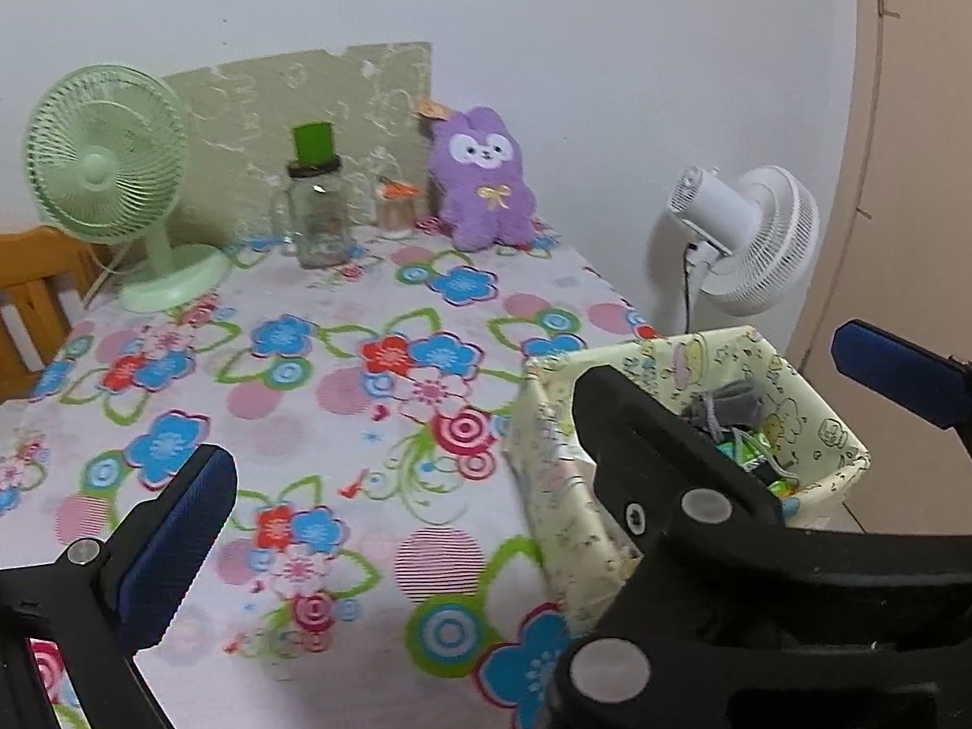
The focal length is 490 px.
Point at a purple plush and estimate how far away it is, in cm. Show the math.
Pixel: (475, 159)
Edges: (442, 191), (521, 171)
Size in the image = √((521 - 442)² + (191 - 171)²) = 81 px
Real size ≈ 11.6 cm
Depth = focal length × real size / size in the image = 490 × 11.6 / 81 = 70.2 cm
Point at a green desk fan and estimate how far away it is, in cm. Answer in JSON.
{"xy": [106, 138], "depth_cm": 40.2}
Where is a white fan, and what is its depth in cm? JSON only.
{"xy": [755, 227], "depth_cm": 68.6}
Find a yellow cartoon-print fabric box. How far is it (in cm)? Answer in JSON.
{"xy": [588, 555], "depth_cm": 19.2}
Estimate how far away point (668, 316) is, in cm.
102.1
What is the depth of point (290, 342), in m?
0.492
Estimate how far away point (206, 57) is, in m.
0.572
